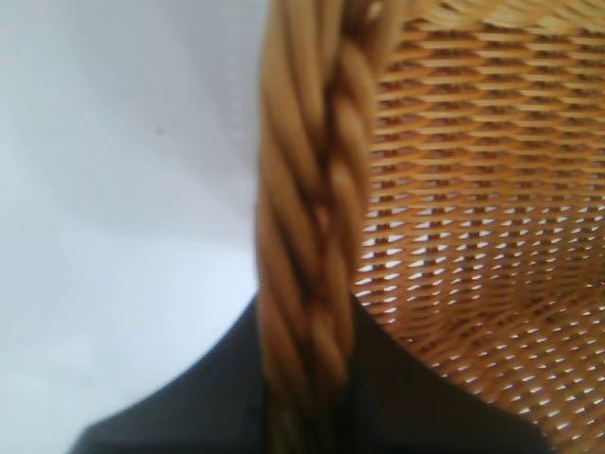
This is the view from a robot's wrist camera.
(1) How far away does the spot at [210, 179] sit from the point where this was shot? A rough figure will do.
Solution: ~20 cm.
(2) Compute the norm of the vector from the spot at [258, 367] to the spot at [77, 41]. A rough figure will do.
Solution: ~14 cm.
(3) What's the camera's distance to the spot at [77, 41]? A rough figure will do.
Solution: ~17 cm.
